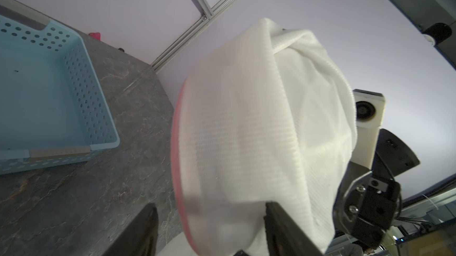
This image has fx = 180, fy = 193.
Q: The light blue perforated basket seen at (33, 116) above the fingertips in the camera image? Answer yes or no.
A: Yes.
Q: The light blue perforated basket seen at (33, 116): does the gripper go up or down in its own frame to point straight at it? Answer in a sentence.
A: The gripper should go down.
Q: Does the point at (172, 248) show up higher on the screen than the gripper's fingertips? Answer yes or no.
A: No.
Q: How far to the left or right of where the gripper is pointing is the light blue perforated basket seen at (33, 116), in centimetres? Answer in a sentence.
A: It's 32.4 cm to the left.
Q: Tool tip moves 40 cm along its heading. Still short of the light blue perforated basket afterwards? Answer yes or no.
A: No
